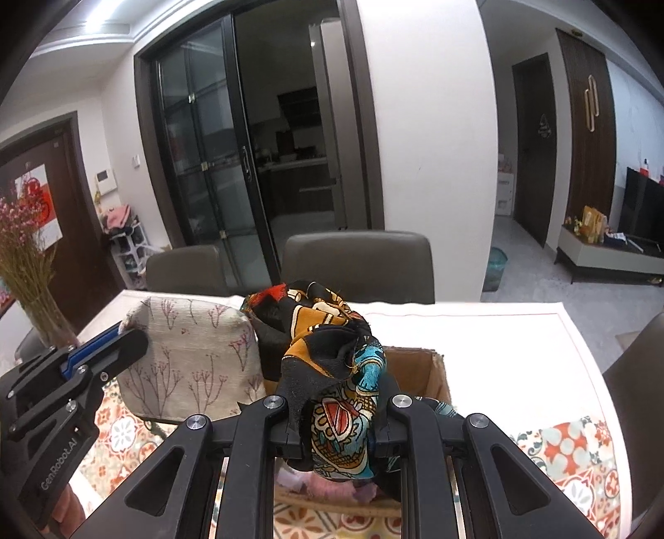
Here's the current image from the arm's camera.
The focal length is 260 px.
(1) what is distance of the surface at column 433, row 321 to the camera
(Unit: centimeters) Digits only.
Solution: 46.4
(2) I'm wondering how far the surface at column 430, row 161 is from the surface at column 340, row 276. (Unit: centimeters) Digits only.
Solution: 83.0
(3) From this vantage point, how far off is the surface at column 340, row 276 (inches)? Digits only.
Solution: 23.6
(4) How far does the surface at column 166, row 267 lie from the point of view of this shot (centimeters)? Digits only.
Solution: 69.6
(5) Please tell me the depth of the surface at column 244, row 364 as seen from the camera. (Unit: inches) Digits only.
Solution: 5.1
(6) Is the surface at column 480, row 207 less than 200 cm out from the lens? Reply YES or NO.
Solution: YES
